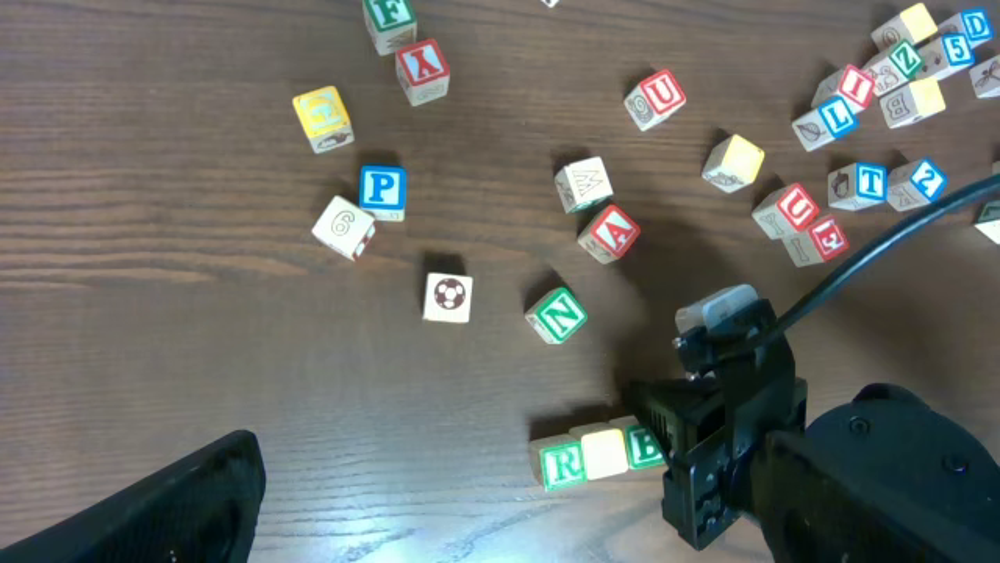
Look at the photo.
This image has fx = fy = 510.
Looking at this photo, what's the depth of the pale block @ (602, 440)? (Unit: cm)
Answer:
Around 34.5 cm
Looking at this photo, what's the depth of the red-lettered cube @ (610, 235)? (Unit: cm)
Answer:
Around 36.7 cm
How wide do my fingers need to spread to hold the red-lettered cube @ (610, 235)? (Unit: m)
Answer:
Around 0.037 m
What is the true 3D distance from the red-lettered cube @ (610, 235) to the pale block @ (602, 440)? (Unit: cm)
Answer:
Around 14.3 cm
